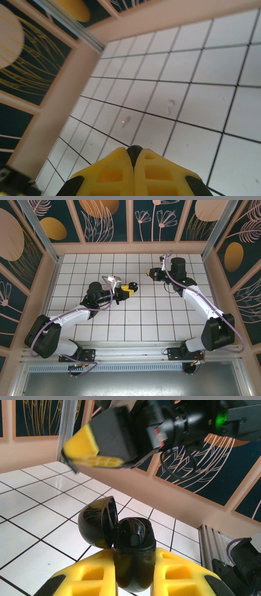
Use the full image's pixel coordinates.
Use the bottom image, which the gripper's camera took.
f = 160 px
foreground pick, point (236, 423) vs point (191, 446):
Point (236, 423)
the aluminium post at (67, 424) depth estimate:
71.3 centimetres
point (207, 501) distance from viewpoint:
66.8 centimetres
